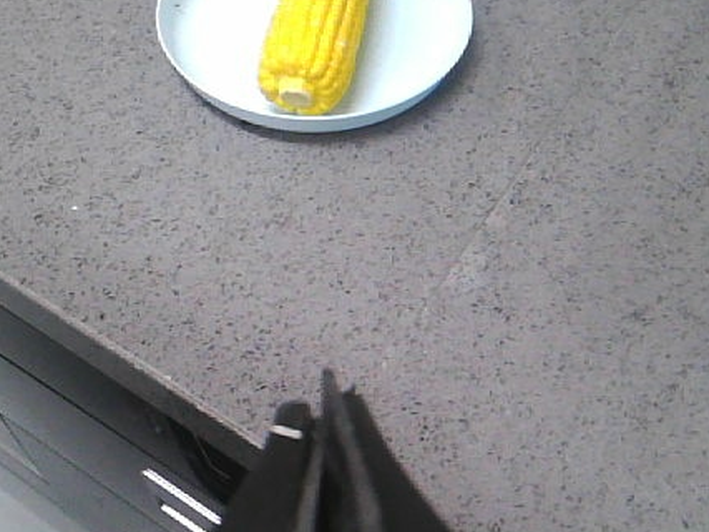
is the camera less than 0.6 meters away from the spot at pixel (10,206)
yes

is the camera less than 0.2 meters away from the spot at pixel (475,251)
no

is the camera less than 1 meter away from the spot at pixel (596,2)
yes

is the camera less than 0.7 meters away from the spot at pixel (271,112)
yes

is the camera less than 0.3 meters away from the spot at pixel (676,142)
no

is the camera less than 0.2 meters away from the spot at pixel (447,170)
no

